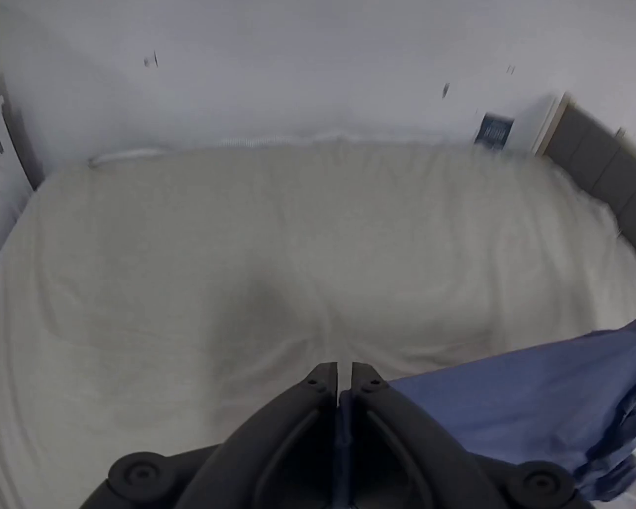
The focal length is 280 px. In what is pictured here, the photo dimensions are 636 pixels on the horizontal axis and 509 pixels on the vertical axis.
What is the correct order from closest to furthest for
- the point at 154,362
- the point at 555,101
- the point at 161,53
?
the point at 154,362
the point at 161,53
the point at 555,101

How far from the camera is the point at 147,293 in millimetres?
422

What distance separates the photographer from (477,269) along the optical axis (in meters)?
0.497

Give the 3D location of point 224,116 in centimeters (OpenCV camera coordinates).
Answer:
(-31.1, -44.1, 80.8)

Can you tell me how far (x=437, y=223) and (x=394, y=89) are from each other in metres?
0.542

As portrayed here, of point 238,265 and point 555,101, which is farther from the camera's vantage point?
point 555,101

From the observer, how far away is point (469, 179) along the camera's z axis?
720 millimetres

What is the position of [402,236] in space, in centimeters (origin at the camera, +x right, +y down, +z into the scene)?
(17.0, -3.7, 54.4)

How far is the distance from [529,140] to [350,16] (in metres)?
1.001

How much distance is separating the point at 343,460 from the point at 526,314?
529mm

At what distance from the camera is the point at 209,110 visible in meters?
0.783

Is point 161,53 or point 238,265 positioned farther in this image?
point 161,53

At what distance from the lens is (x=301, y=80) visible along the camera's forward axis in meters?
0.760

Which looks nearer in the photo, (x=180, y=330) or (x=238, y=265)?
(x=180, y=330)

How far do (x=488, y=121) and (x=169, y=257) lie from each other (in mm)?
1199

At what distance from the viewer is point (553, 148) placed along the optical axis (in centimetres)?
86.4

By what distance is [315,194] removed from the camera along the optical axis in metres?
0.615

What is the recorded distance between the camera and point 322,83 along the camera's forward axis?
77.3 centimetres

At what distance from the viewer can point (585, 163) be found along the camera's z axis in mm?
708

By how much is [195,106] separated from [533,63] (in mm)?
1277

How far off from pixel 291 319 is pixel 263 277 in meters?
0.090

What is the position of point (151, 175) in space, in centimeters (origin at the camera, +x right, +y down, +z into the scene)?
(-43.9, -20.0, 63.3)

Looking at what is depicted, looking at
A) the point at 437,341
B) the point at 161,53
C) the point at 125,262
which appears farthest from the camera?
the point at 161,53
